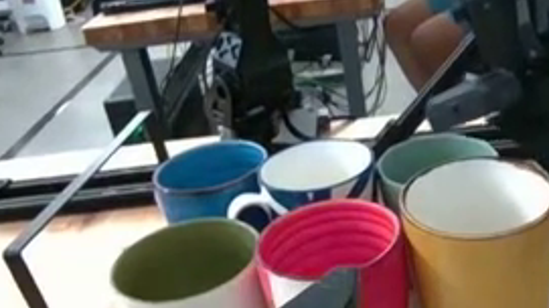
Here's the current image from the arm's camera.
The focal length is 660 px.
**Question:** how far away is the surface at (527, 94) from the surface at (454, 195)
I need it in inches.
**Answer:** About 3.5 in apart.

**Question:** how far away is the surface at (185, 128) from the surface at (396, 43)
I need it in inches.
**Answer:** About 31.6 in apart.

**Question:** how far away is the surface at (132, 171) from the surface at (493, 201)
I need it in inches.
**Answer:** About 23.0 in apart.

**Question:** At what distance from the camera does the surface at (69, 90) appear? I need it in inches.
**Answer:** The camera is 177.6 in from the surface at (69, 90).

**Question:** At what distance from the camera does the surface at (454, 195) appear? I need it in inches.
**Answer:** Close to 15.1 in.

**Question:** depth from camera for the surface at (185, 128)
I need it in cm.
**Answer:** It's roughly 237.1 cm from the lens.

